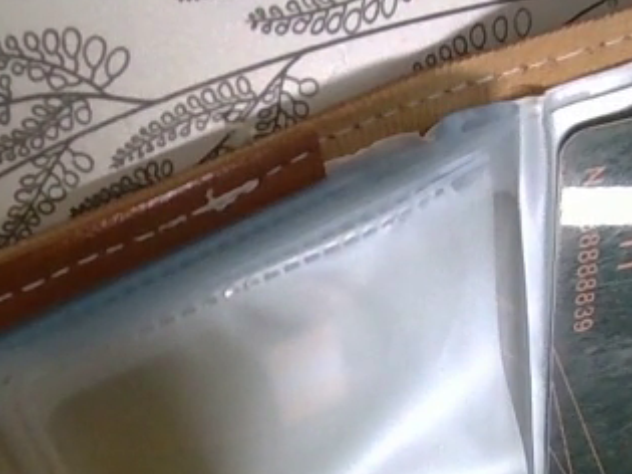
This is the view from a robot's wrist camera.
Q: From where this photo was taken, how far away is the surface at (311, 105)? A rough figure will do. Answer in a sentence.
A: The range from the camera to the surface at (311, 105) is 8 centimetres.
Q: Estimate how far from the lens the surface at (570, 161) is. A rough figure will do. Answer in a sentence.
A: As far as I can tell, the surface at (570, 161) is 10 centimetres from the camera.
Q: What's the depth to the surface at (430, 111)? A rough figure will do. Answer in a sentence.
A: From the viewpoint of this photo, the surface at (430, 111) is 9 centimetres away.
Q: What's the camera depth reading for the surface at (366, 302)? A rough figure will do. Answer in a sentence.
A: Seen from the camera, the surface at (366, 302) lies at a depth of 9 centimetres.
Q: Where along the depth axis is the surface at (13, 350), counting from the camera? A rough figure will do. Answer in a sentence.
A: The distance from the camera to the surface at (13, 350) is 7 centimetres.
